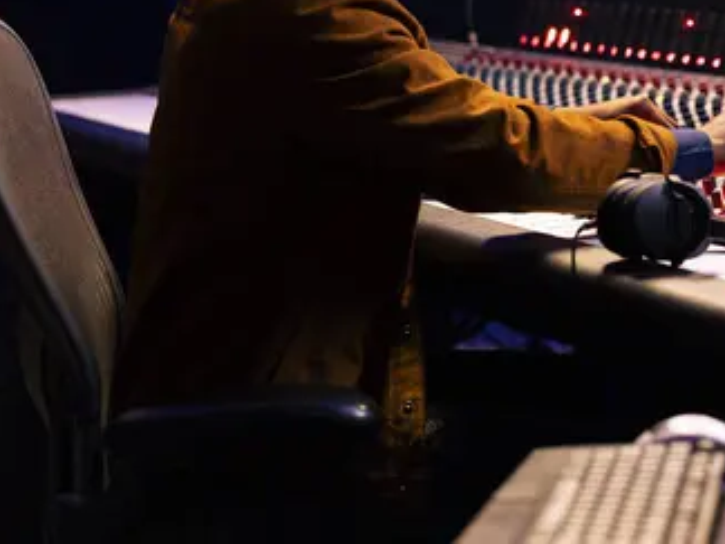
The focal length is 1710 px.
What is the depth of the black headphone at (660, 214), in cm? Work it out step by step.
Opposite edges: (595, 219), (712, 219)
Real span across the line of sight ≈ 11.8 cm
Span in pixels = 712 - 595 = 117 px
Depth = focal length · real span / span in pixels = 1710 · 11.8 / 117 = 172.5 cm
